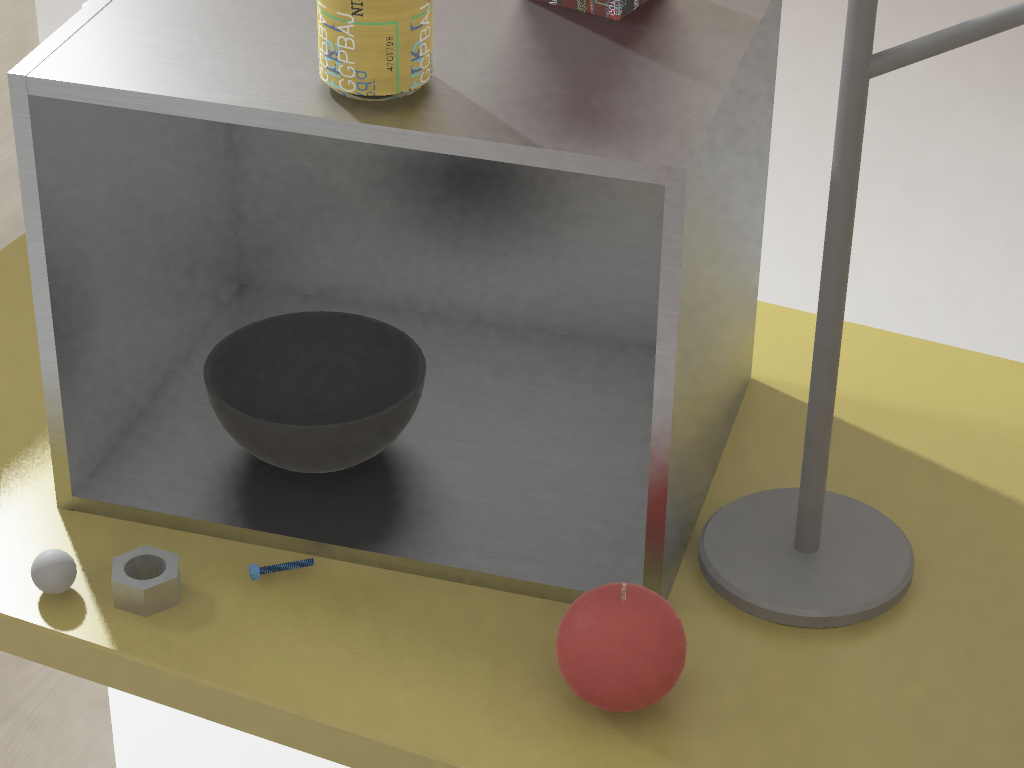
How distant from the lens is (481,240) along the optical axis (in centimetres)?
155.9

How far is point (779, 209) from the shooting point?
3.502 meters

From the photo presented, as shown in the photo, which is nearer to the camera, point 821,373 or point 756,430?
point 821,373

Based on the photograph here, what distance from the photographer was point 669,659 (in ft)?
4.021

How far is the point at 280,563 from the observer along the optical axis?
136.8 centimetres

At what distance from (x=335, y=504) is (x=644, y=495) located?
0.194 m

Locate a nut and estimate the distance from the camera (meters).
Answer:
(146, 581), 1.318 meters

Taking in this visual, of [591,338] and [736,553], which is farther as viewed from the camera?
[591,338]

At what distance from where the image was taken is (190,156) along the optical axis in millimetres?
1503

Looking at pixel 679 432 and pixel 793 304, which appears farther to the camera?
pixel 793 304

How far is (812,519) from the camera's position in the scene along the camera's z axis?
1347mm

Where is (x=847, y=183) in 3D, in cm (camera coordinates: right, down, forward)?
(18.3, -10.9, 122.7)

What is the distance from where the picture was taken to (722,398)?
1434 millimetres

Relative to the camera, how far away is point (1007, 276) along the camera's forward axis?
3332mm

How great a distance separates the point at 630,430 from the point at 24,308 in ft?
1.510

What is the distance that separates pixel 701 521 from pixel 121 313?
0.391 metres

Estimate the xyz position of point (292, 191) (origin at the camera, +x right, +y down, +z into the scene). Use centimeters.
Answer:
(-15.4, -13.5, 158.2)

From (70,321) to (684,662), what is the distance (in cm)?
42.6

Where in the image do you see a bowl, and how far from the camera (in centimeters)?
[315,388], 149.0 centimeters
